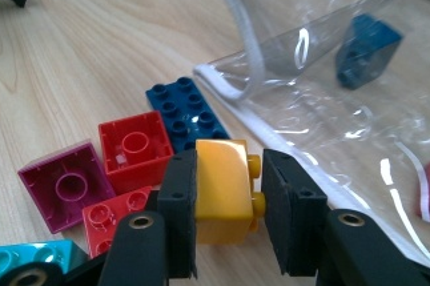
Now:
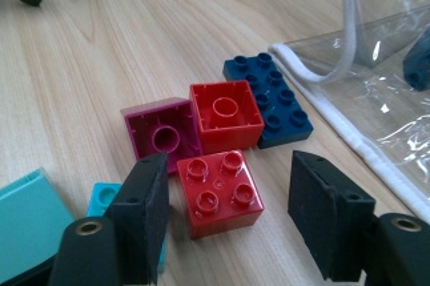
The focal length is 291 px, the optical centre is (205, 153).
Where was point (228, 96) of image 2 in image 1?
[138, 130]
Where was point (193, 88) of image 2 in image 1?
[101, 128]
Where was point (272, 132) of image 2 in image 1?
hidden
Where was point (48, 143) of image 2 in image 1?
out of view
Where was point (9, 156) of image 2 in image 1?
out of view
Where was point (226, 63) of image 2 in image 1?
[147, 93]
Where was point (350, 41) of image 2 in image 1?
[254, 55]
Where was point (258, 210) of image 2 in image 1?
hidden
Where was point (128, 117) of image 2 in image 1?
[22, 172]
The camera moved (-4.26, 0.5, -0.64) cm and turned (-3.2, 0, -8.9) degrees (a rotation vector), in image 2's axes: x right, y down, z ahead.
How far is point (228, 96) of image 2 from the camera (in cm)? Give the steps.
Same point in image 1: (138, 130)
Lens distortion: small
Without the rotation = (138, 130) rotated by (3.2, 0, 8.9) degrees = (143, 103)
Parallax in x = 143 − 228 = -85 px
Pixels from centre = 143 − 205 = -62 px
Depth = (focal length × move right − pixels from centre × move ahead) / parallax = (291 × (-4.26) − (-62) × (-0.64)) / (-85) = (-1239.66 − 39.68) / (-85) = -1279.34 / (-85) = 15.1 cm
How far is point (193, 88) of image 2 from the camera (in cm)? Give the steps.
Same point in image 1: (101, 128)
Lens distortion: small
Without the rotation = (101, 128) rotated by (3.2, 0, 8.9) degrees = (107, 96)
Parallax in x = 107 − 193 = -86 px
Pixels from centre = 107 − 205 = -98 px
Depth = (focal length × move right − pixels from centre × move ahead) / parallax = (291 × (-4.26) − (-98) × (-0.64)) / (-86) = (-1239.66 − 62.72) / (-86) = -1302.38 / (-86) = 15.1 cm
